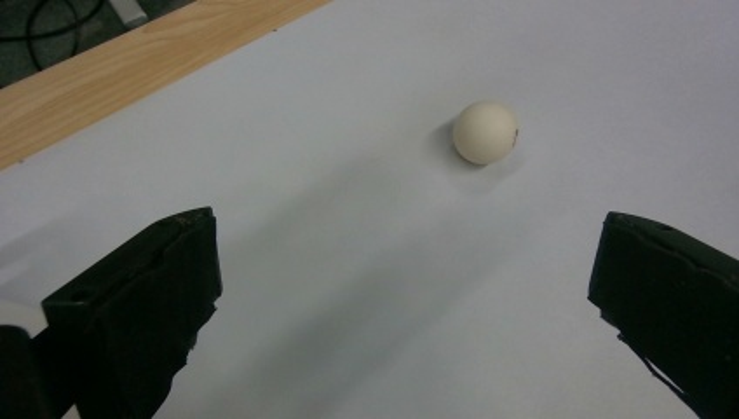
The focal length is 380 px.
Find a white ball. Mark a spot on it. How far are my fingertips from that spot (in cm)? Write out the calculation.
Where the fingertips would meet: pixel (401, 234), depth ≈ 11.4 cm
White ball: pixel (485, 131), depth ≈ 22.7 cm
Forward = object depth - fingertip depth = 22.7 - 11.4 = 11.3 cm
Right of the fingertips ≈ 6.0 cm
Down from the fingertips ≈ -5.4 cm
Straight-line distance = sqrt(forward^2 + right^2 + down^2) = sqrt(11.3^2 + 6.0^2 + (-5.4)^2) = 13.9 cm
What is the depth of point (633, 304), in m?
0.073
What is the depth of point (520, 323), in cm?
21.4
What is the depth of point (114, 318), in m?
0.057
